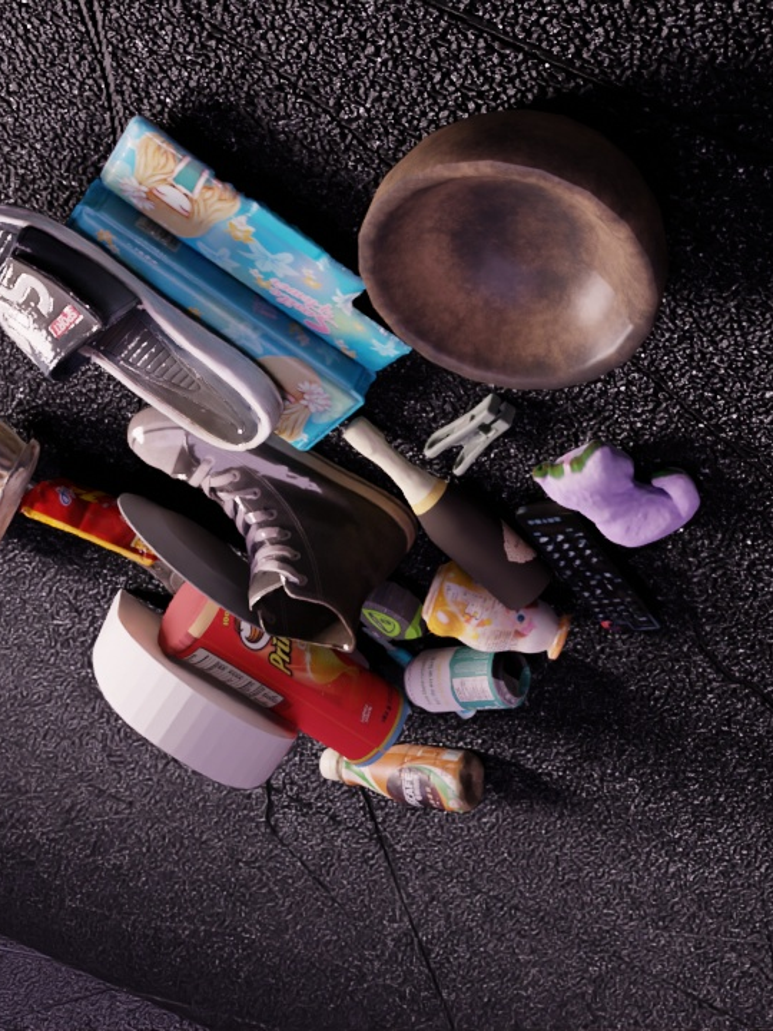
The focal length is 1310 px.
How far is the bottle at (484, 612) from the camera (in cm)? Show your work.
Opposite edges: (428, 591), (563, 650)
Physical span across the line of sight ≈ 11.4 cm
Apparent span = √((563 - 428)² + (650 - 591)²) = 147 px
Distance = focal length × physical span / apparent span = 1310 × 11.4 / 147 = 101.6 cm
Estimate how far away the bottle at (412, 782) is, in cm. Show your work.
Opposite edges: (319, 765), (483, 783)
Physical span across the line of sight ≈ 16.6 cm
Apparent span = √((483 - 319)² + (783 - 765)²) = 165 px
Distance = focal length × physical span / apparent span = 1310 × 16.6 / 165 = 131.8 cm
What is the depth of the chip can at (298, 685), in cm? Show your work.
Opposite edges: (165, 609), (399, 735)
Physical span across the line of sight ≈ 23.0 cm
Apparent span = √((399 - 165)² + (735 - 609)²) = 266 px
Distance = focal length × physical span / apparent span = 1310 × 23.0 / 266 = 113.3 cm
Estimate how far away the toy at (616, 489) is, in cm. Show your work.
Opposite edges: (536, 467), (687, 522)
Physical span across the line of sight ≈ 10.6 cm
Apparent span = √((687 - 536)² + (522 - 467)²) = 161 px
Distance = focal length × physical span / apparent span = 1310 × 10.6 / 161 = 86.2 cm
